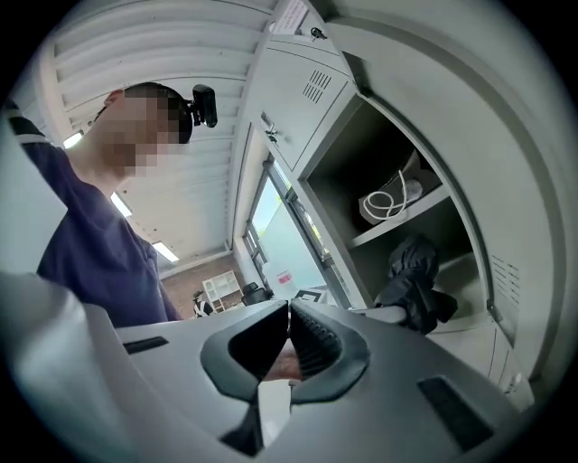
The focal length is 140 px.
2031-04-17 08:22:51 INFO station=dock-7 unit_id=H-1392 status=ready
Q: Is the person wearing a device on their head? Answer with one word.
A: Yes
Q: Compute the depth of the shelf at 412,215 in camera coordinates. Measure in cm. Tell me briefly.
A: About 19.9cm from the camera.
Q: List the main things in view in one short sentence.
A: In view are a person, grey metal lockers, a white cord, a black bundled item, ceiling lights, a window and the gripper's dark jaws.
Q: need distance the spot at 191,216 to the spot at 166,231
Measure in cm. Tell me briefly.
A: It's about 66.4cm.
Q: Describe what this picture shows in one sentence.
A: A fisheye view from a gripper shows a person in a dark blue top beside a grey metal locker with its door open and a few items inside.
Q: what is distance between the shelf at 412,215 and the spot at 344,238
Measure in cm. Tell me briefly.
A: 16.7cm or so.
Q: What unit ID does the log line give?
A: The unit ID in the log line is H-1392.
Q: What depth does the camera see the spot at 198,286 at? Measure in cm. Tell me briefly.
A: Roughly 325.0cm.
